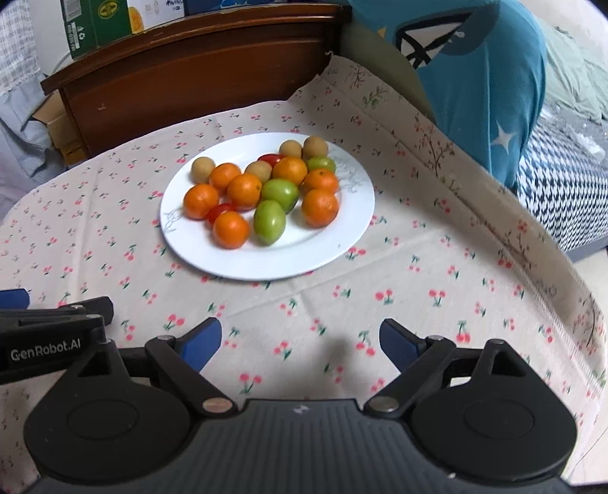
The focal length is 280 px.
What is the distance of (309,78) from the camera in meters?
0.395

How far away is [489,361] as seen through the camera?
2.63 inches

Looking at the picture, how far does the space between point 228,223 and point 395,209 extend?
0.159 metres

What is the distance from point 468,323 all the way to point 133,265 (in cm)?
28.9

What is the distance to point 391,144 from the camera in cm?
28.7

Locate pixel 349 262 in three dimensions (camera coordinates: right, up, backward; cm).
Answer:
(3.9, -0.6, -22.4)

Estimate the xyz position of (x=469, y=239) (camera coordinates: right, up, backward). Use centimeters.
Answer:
(15.6, 1.4, -23.0)

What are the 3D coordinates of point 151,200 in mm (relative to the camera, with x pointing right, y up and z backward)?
(-165, 61, -278)

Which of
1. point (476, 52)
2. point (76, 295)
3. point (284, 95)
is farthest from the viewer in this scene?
point (284, 95)

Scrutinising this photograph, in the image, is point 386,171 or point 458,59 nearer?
point 458,59

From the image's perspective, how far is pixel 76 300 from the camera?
201 millimetres

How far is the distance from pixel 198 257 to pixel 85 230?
171 mm

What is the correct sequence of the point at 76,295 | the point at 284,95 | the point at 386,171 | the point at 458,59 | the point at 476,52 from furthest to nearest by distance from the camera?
the point at 284,95 → the point at 386,171 → the point at 76,295 → the point at 458,59 → the point at 476,52

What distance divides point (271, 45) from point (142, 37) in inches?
7.60

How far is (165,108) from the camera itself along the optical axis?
373mm

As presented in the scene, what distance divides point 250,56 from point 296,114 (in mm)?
120

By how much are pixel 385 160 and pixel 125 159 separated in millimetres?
346

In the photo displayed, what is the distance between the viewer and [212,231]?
22.1cm

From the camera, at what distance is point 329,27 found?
32.8 cm

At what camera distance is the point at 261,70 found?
36.7 cm

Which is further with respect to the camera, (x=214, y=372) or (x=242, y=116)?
(x=242, y=116)

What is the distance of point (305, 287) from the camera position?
211 millimetres

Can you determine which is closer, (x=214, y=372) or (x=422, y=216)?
(x=214, y=372)
